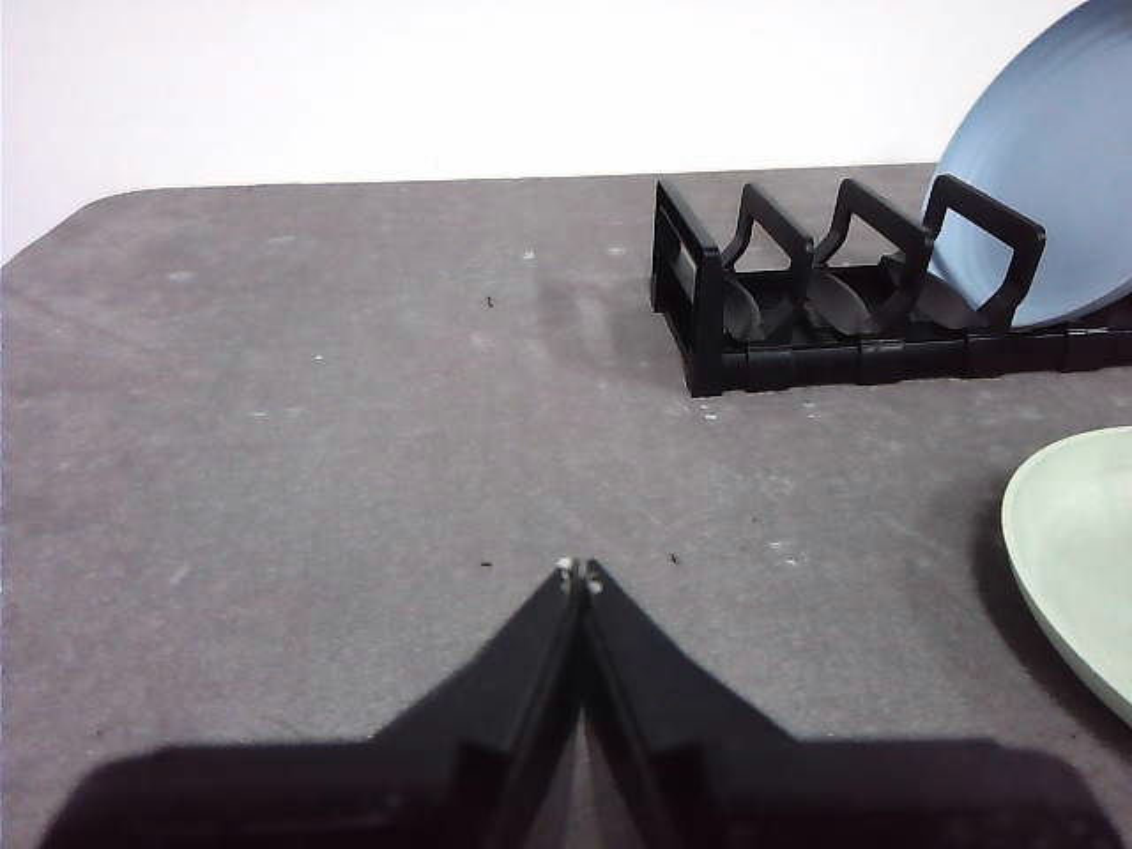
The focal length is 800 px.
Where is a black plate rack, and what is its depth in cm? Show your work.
Pixel: (810, 322)
Edges: (889, 201), (893, 380)
Apparent size = √((893 − 889)² + (380 − 201)²) = 179 px
Actual size ≈ 9.5 cm
Distance from the camera = focal length × actual size / apparent size = 800 × 9.5 / 179 = 42.5 cm
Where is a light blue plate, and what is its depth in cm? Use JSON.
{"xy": [1044, 142], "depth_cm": 47.2}
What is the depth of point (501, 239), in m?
0.611
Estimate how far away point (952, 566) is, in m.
0.306
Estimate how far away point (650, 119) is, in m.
0.747
